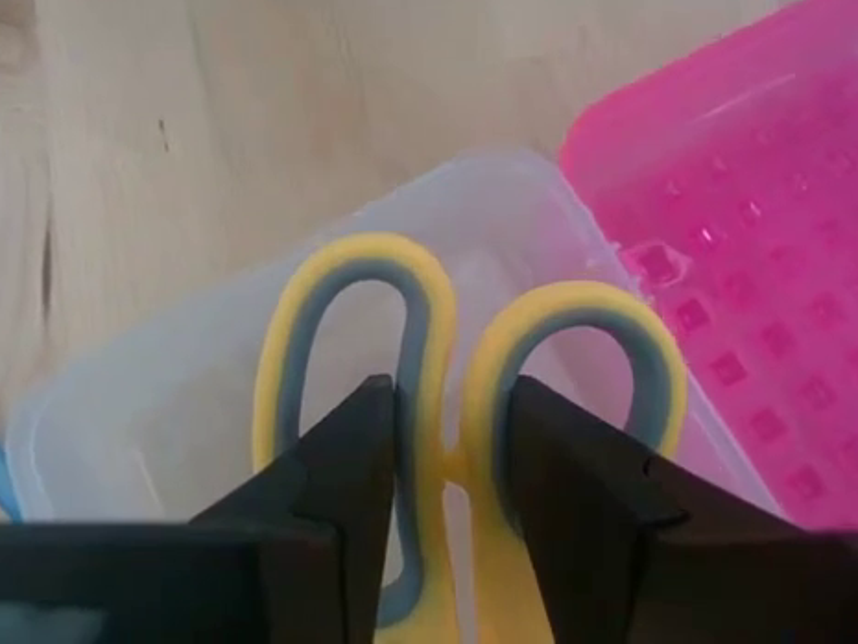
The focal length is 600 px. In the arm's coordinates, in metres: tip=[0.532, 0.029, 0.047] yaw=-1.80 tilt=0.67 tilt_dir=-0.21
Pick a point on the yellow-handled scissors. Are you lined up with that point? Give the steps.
Yellow-handled scissors: at (441, 331)
Spot straight below the gripper: (452, 412)
Gap right in the picture ≈ -0.002 m
Gap up in the picture ≈ 0.012 m
Picture right, in the arm's axes = (cos(yaw), sin(yaw)) = (cos(-1.80), sin(-1.80)) = (-0.227, -0.974)
Picture up, in the arm's axes = (-sin(yaw), cos(yaw)) = (0.974, -0.227)
Move = gap right · picture right + gap up · picture up = -0.002 · (-0.227, -0.974) + 0.012 · (0.974, -0.227) = (0.012, -0.001) m
New position = tip + move = (0.532, 0.029) + (0.012, -0.001) = (0.544, 0.028) m
Length of the move = √(0.012² + (-0.001)²) = 0.012 m
Lined up (within 0.02 m)? 0.012 < 0.02, so yes
